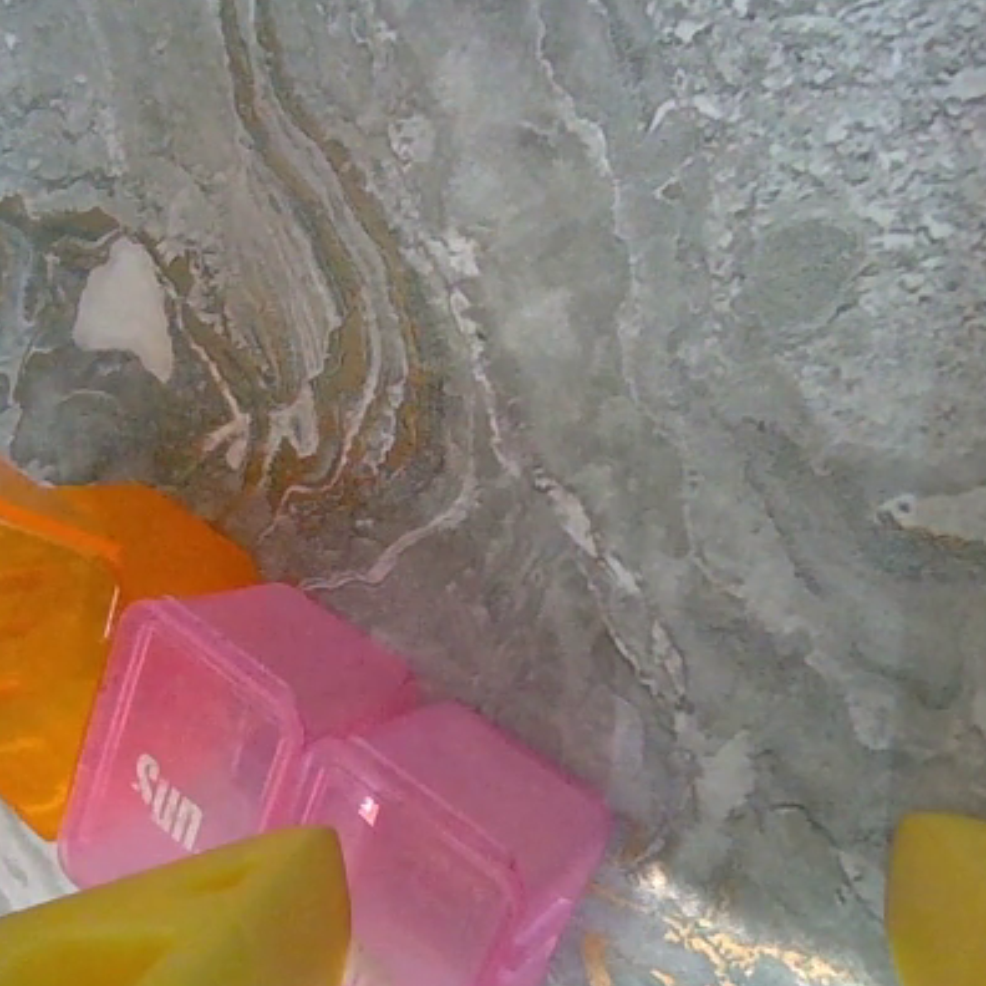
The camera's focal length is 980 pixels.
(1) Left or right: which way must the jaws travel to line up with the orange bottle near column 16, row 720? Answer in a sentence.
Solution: The side of the gripper that the orange bottle near column 16, row 720 is on is the left.
